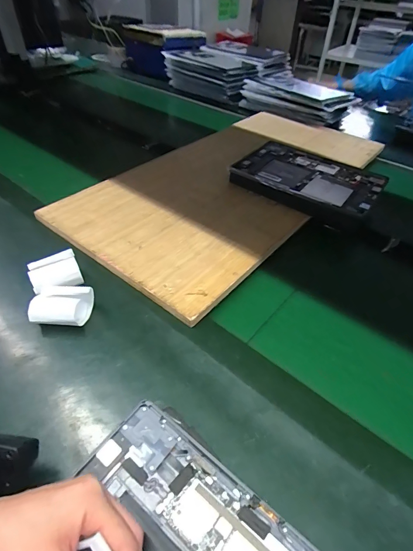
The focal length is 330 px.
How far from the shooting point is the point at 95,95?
1.101 metres

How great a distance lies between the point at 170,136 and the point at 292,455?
1.114m

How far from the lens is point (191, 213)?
0.554 m

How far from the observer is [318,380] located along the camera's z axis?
1.279ft

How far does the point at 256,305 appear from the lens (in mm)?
441

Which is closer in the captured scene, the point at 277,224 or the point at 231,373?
the point at 231,373

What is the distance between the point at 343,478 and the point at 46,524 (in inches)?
9.47

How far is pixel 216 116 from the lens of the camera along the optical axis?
105.8 cm

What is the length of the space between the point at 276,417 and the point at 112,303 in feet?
0.795

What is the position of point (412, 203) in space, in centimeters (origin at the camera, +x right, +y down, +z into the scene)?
(42.6, -14.9, 68.0)

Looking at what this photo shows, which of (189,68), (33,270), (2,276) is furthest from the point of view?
(189,68)

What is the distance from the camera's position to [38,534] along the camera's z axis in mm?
186

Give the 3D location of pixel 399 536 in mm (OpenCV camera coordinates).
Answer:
(155, 209, 264)

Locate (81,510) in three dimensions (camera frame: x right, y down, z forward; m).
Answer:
(-0.075, 0.141, 0.197)

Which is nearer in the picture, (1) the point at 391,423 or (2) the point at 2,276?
(1) the point at 391,423

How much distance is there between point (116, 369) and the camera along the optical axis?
368 mm

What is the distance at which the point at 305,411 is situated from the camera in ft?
1.097

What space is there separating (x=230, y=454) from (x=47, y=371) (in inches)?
8.59

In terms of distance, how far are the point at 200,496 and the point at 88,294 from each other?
24.9 cm

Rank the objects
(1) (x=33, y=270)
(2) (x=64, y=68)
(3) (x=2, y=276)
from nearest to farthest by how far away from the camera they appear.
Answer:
(1) (x=33, y=270)
(3) (x=2, y=276)
(2) (x=64, y=68)

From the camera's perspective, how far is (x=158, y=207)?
1.840 feet

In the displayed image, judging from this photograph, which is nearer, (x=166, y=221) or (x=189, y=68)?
(x=166, y=221)

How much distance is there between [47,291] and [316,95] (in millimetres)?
812
